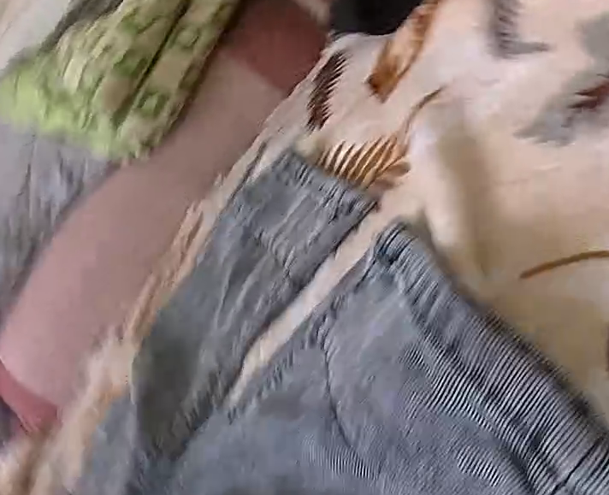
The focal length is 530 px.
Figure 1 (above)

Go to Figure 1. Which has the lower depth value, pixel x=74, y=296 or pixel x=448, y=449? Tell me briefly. Pixel x=448, y=449, I think.
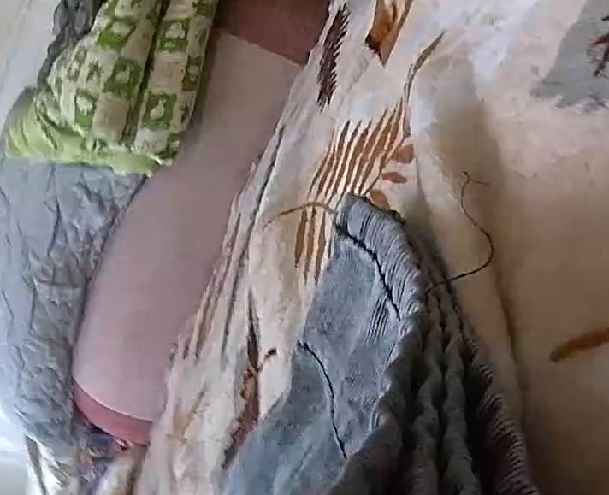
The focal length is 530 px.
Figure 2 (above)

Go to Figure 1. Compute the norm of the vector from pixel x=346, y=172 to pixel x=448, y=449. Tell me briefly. About 26.0cm apart.
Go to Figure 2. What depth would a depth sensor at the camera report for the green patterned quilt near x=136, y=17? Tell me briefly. 55.7cm.
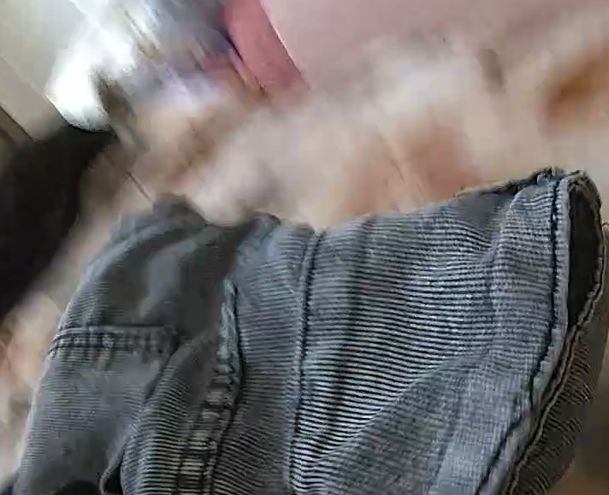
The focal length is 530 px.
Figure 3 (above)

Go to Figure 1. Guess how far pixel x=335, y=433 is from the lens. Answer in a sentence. The depth is 17.8cm.
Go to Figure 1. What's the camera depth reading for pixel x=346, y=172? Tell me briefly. Roughly 36.8cm from the viewpoint.
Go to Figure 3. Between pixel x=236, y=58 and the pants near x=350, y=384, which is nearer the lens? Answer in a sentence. The closer one is the pants near x=350, y=384.
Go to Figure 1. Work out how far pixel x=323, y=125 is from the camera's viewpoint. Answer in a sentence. It's roughly 46.4cm from the lens.
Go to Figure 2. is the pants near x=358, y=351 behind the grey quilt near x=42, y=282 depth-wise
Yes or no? no
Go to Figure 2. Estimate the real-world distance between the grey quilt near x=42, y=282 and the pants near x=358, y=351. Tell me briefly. Best guess: 72.2cm.
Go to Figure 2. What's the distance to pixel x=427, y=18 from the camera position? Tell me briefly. Roughly 27.9cm.
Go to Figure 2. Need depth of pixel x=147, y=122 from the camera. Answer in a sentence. It's 61.1cm away.
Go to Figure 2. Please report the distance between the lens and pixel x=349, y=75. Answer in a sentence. It's about 38.2cm away.
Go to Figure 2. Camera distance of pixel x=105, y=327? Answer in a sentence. The depth is 80.0cm.
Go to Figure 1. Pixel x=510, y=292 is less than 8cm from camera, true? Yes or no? no
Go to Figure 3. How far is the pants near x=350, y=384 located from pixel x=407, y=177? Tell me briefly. Best guess: 23.0cm.
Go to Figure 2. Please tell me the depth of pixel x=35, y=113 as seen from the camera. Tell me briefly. About 66.0cm.
